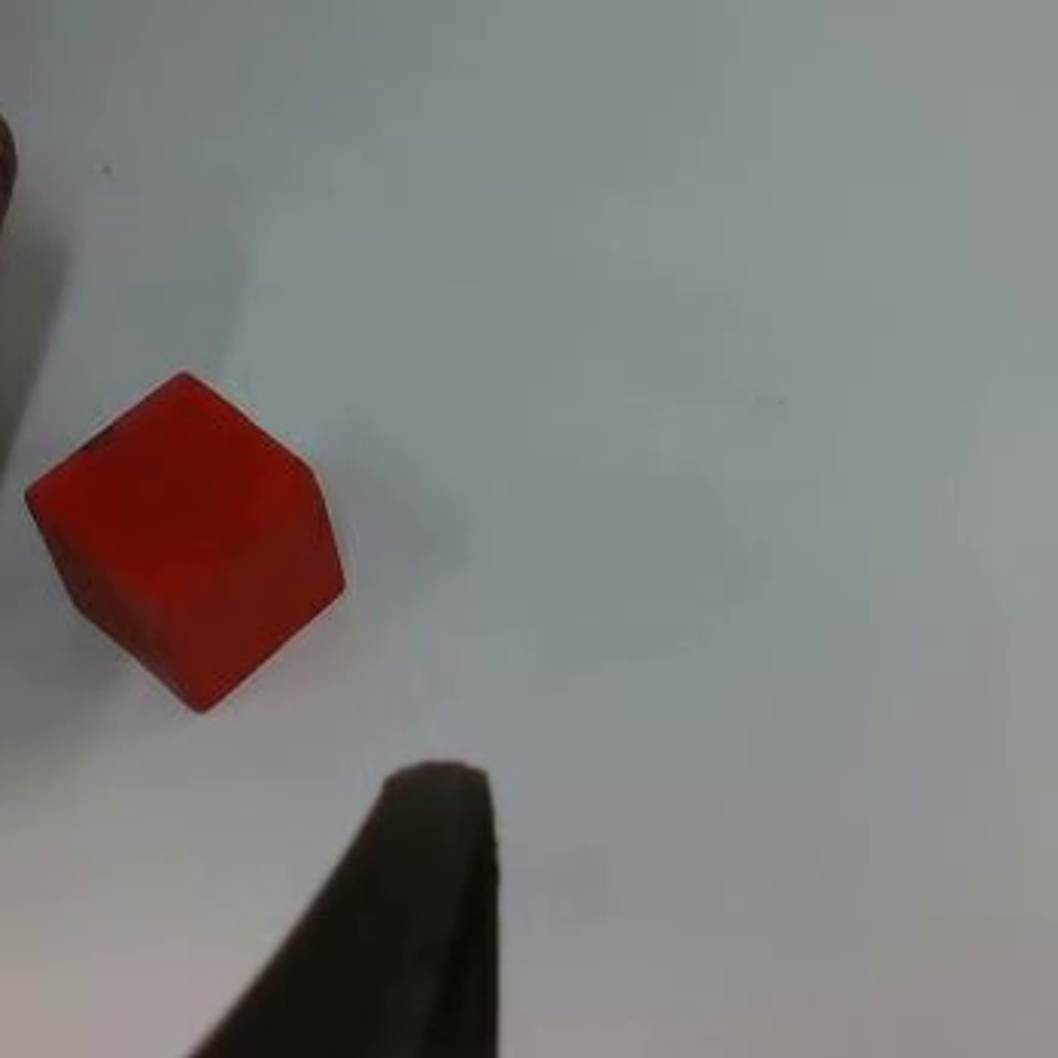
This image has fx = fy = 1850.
Q: the red cube near x=190, y=536 how wide
Use a full sentence.
A: The estimated width of the red cube near x=190, y=536 is 6 centimetres.
Q: How far from the camera would you say the red cube near x=190, y=536 is? Use a full sentence.
A: The distance between the lens and the red cube near x=190, y=536 is 41 centimetres.
